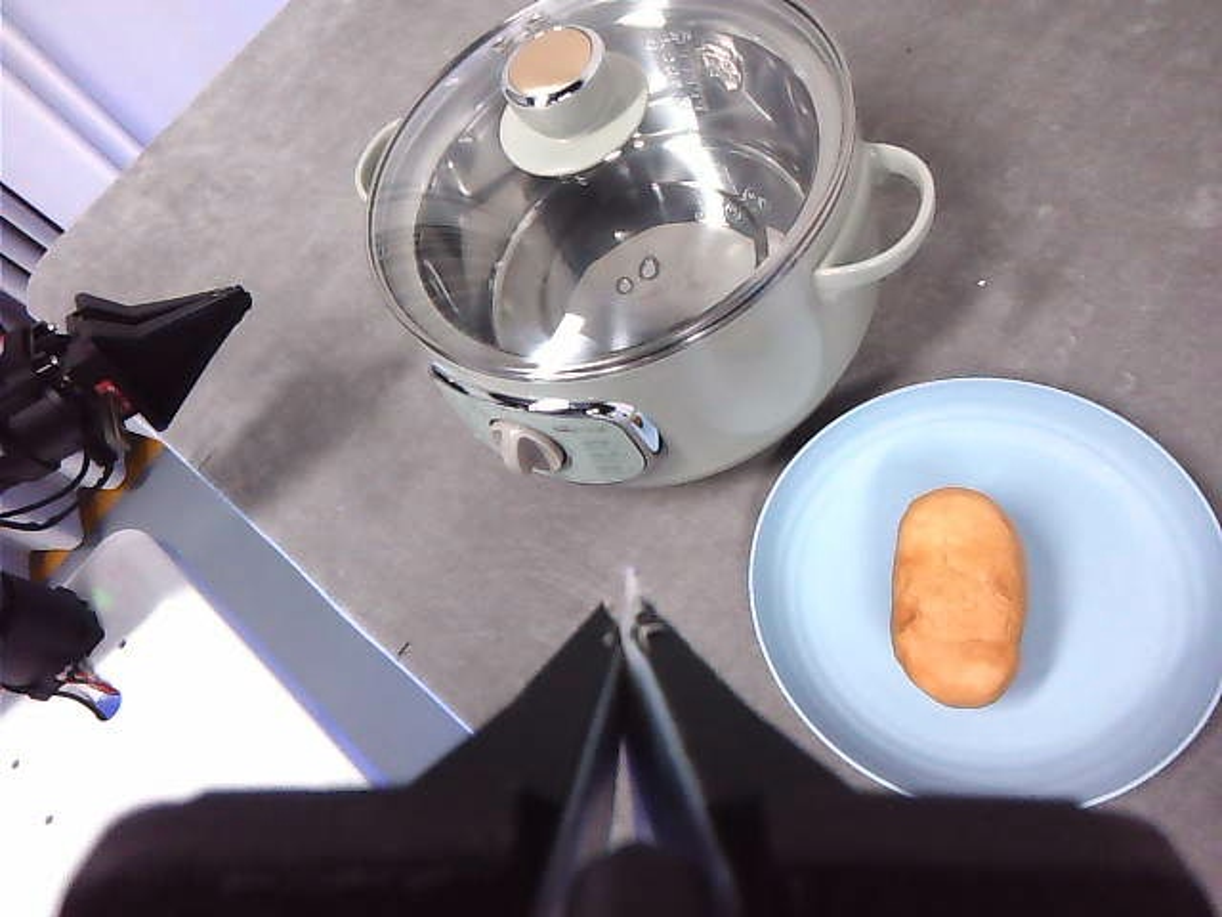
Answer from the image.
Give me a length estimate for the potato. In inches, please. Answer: approximately 3.5 inches
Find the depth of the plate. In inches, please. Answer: approximately 15.4 inches
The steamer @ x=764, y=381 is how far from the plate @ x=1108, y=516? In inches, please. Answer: approximately 6.6 inches
